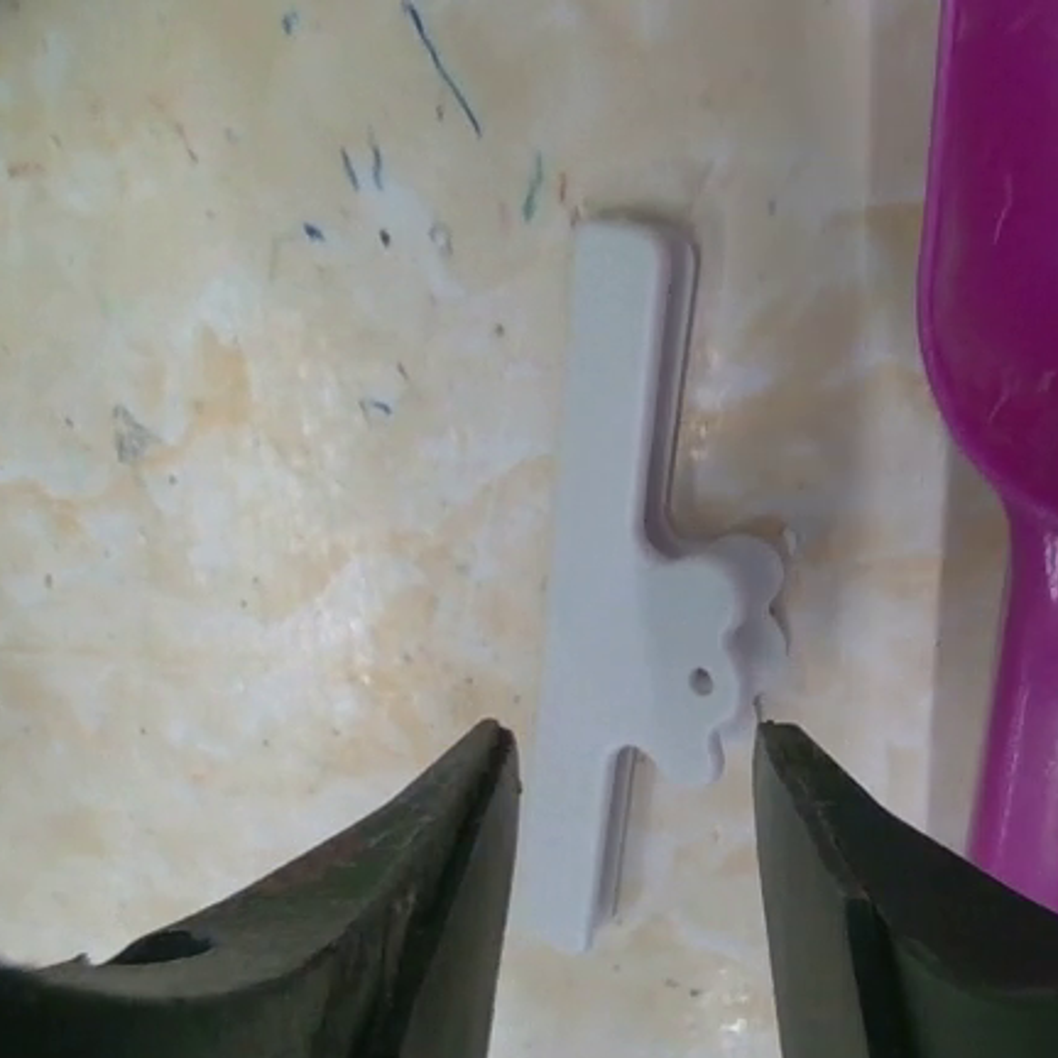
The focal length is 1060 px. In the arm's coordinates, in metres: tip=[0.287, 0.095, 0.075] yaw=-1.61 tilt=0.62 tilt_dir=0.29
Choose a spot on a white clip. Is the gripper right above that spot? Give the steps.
White clip: pixel (664, 637)
Where the gripper would land: (697, 646)
Offset right in the picture ≈ -0.007 m
Offset up in the picture ≈ -0.001 m
Picture right, in the arm's axes = (cos(yaw), sin(yaw)) = (cos(-1.61), sin(-1.61)) = (-0.039, -0.999)
Picture up, in the arm's axes = (-sin(yaw), cos(yaw)) = (0.999, -0.039)
Move = offset right · picture right + offset up · picture up = -0.007 · (-0.039, -0.999) + (-0.001) · (0.999, -0.039) = (-0.001, 0.007) m
New position = tip + move = (0.287, 0.095) + (-0.001, 0.007) = (0.286, 0.102) m
Distance to move = √((-0.001)² + 0.007²) = 0.007 m
Lined up (within 0.02 m)? 0.007 < 0.02, so yes
